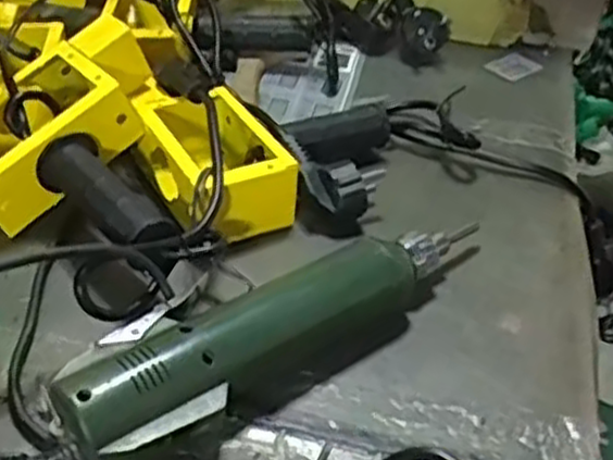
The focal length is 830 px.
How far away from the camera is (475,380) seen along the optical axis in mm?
402

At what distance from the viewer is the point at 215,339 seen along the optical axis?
0.355 m

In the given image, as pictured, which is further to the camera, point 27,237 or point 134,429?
point 27,237

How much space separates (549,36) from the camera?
2.177 feet

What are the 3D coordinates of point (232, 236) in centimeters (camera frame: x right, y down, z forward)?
(-4.1, 0.4, 45.7)

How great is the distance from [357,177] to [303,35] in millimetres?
186

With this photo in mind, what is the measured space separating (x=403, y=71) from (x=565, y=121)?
125 millimetres

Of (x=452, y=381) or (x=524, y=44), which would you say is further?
(x=524, y=44)

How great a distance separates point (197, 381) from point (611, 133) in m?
1.347

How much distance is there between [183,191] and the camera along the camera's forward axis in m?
0.456

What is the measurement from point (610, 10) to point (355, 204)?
1411 millimetres

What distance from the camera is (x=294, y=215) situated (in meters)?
0.484

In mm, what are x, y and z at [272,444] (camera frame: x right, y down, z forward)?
(-15, 93, 363)

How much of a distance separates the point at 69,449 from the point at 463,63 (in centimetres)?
44.5

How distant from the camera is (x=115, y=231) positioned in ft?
1.324

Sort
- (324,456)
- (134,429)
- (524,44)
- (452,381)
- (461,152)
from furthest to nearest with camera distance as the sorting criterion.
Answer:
(524,44), (461,152), (452,381), (324,456), (134,429)

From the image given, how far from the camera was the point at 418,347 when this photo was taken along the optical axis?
416 millimetres

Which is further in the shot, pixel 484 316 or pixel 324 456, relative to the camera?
pixel 484 316

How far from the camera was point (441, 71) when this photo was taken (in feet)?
2.093

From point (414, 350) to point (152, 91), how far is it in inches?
9.19

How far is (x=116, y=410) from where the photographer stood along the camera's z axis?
1.066 ft

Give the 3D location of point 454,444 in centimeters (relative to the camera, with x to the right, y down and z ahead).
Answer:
(6.6, 9.5, 37.0)

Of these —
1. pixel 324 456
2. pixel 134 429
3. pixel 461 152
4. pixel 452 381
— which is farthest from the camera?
pixel 461 152
